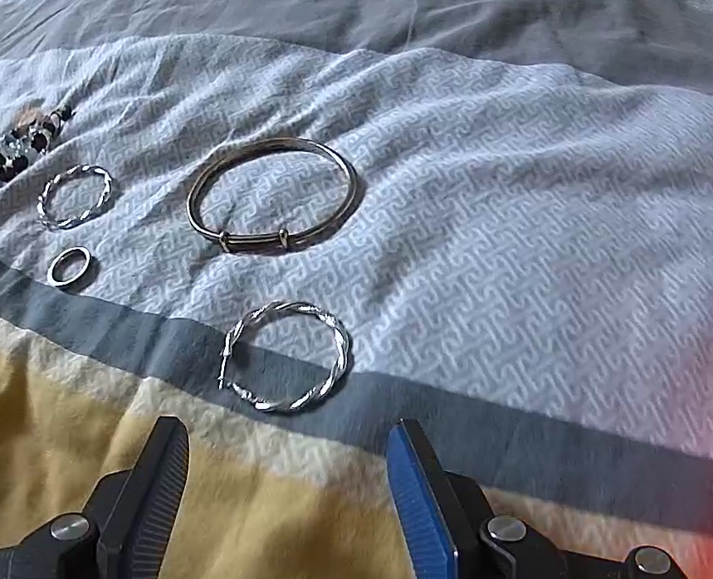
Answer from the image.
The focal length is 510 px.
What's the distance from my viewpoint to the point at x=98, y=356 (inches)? Estimated at 6.4 in.
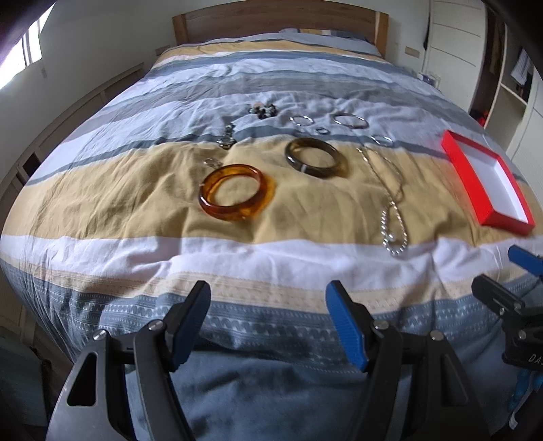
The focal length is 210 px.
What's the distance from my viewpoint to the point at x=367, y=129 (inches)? Estimated at 12.1 in.
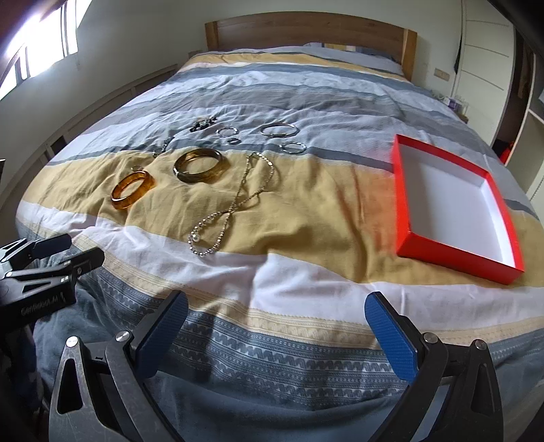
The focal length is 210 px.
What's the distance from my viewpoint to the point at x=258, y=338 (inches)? Estimated at 5.6 in.
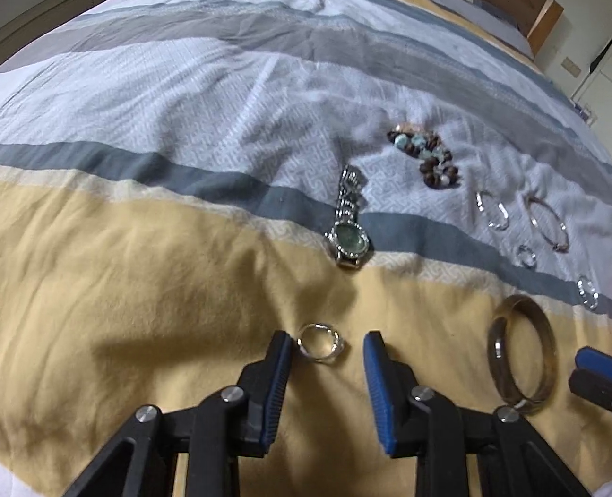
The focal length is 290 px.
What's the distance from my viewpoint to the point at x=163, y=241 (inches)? Estimated at 4.5 in.
